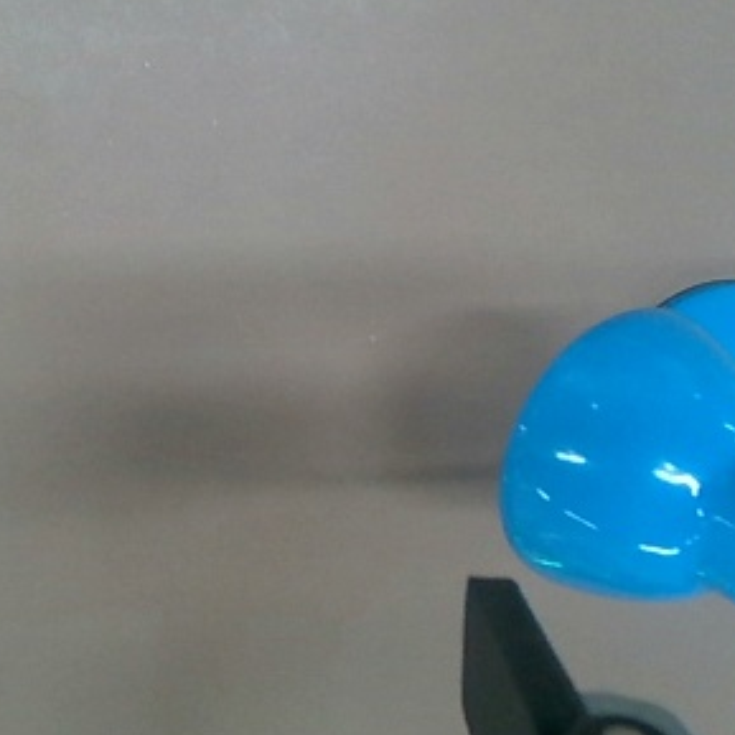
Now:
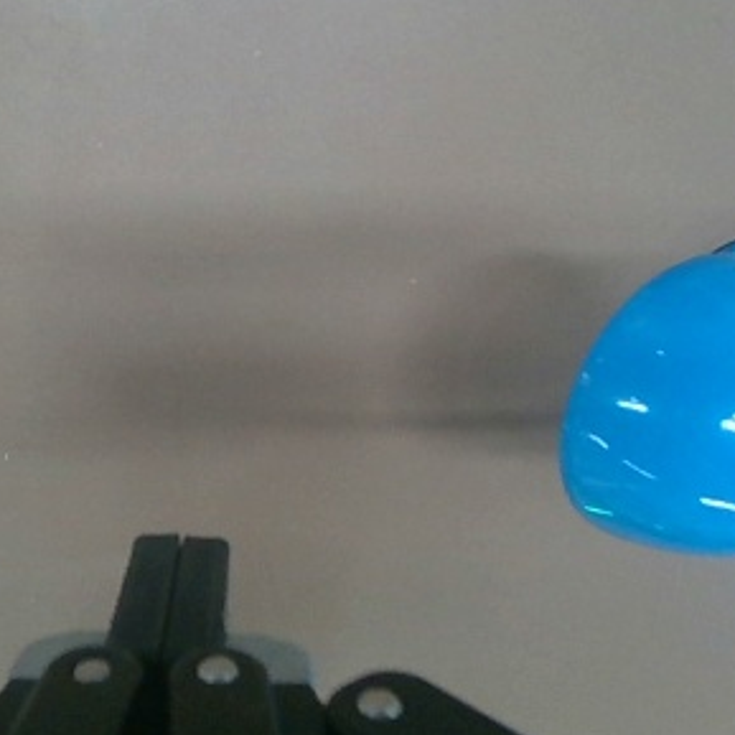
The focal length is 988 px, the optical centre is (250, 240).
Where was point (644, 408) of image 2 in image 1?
[581, 459]
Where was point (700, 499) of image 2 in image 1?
[638, 546]
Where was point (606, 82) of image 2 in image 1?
[551, 142]
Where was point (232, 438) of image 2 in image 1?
[201, 497]
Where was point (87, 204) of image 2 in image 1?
[54, 271]
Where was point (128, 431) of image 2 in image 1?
[98, 492]
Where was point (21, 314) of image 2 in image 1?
out of view
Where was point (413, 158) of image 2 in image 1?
[368, 220]
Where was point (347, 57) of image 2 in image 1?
[301, 124]
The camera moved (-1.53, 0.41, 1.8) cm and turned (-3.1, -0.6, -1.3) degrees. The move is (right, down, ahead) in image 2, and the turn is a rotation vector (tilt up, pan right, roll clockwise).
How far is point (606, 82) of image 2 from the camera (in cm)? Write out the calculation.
Same point in image 1: (551, 142)
Lens distortion: small
With the camera's turn undone = (551, 142) rotated by (3.1, 0.6, 1.3) degrees = (567, 94)
Disparity in x = 567 - 606 = -39 px
Pixels from centre = 567 - 250 = 317 px
Depth = (focal length * move right - pixels from centre * move ahead) / disparity = (988 * (-1.53) - 317 * 1.8) / (-39) = (-1511.64 - 570.6) / (-39) = -2082.24 / (-39) = 53.4 cm
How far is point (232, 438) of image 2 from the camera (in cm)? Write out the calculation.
Same point in image 1: (201, 497)
Lens distortion: small
With the camera's turn undone = (201, 497) rotated by (3.1, 0.6, 1.3) degrees = (207, 440)
Disparity in x = 207 - 232 = -25 px
Pixels from centre = 207 - 250 = -43 px
Depth = (focal length * move right - pixels from centre * move ahead) / disparity = (988 * (-1.53) - (-43) * 1.8) / (-25) = (-1511.64 - (-77.4)) / (-25) = -1434.24 / (-25) = 57.4 cm
